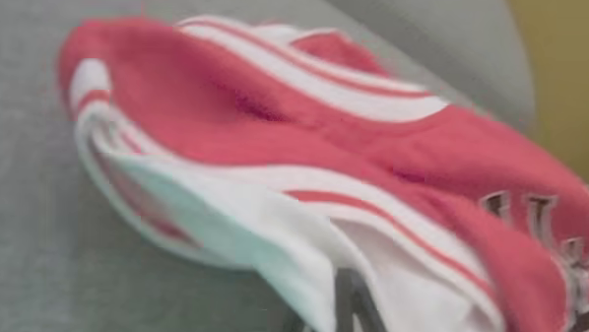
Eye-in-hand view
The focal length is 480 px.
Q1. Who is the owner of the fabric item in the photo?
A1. The photo does not indicate who owns the fabric item.

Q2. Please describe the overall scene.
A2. A crumpled red and white fabric item, which appears to be a garment, lies on a grey surface. It has striped bands and some dark and pale lettering toward the right, and a yellowish area is visible in the upper right corner. The image is somewhat blurry, and a dark object appears at the bottom edge.

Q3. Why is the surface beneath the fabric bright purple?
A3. The surface beneath the fabric is not bright purple; it is grey.

Q4. What's the depth of pixel <135, 257> in this frame? In inches, please. Digits only.
A4. 4.3

Q5. Looking at this photo, what's the depth of the garment at <310, 105>? In inches, please. Digits only.
A5. 5.8

